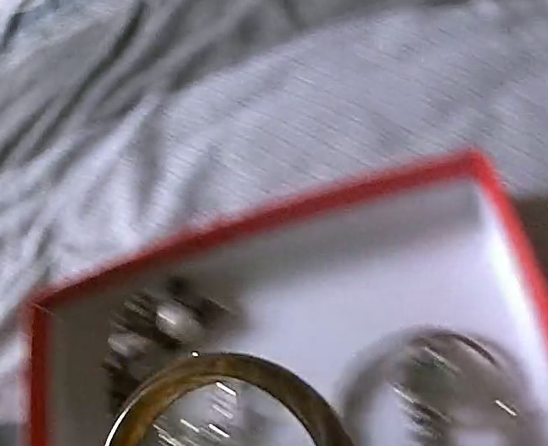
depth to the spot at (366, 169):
23.6 cm
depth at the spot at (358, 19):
28.8 cm
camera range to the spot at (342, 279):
21.3 cm
